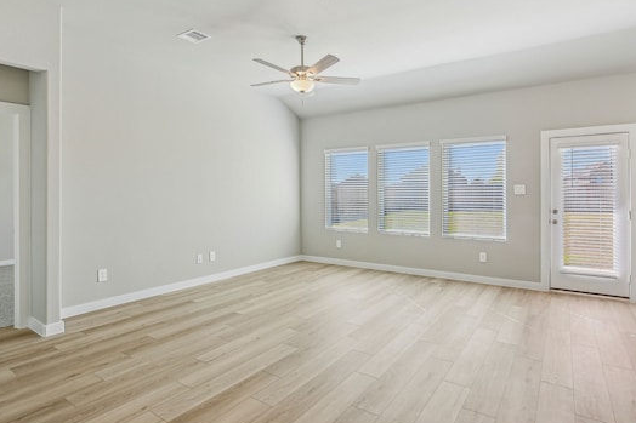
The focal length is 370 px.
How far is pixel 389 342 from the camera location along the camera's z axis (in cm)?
340

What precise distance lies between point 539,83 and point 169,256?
5.60 metres

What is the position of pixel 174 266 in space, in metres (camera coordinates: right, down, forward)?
(-2.00, 0.75, 5.12)

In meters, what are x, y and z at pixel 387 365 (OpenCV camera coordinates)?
(0.55, 1.22, 2.96)

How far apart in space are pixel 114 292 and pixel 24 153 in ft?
6.00

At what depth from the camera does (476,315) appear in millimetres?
4115

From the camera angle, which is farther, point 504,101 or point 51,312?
point 504,101

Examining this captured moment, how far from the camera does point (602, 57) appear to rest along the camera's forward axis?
4291mm

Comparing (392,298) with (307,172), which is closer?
(392,298)

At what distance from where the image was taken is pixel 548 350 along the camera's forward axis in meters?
3.21

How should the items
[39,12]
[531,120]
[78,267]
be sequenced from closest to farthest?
[39,12] < [78,267] < [531,120]

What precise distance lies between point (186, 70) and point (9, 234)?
195 inches

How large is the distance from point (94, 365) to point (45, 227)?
1.55 metres

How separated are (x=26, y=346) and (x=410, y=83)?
5.60 m

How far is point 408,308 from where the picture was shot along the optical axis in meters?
4.38

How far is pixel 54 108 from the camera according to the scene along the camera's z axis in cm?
360

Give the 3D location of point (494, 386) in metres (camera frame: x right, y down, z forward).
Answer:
(1.24, 1.23, 2.63)

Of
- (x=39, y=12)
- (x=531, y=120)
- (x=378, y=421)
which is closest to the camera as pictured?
(x=378, y=421)

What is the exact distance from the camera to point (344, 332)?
3641 mm

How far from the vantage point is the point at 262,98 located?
6.43 meters

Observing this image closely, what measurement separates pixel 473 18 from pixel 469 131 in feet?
7.15

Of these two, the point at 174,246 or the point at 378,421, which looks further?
the point at 174,246

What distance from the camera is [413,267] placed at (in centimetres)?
615
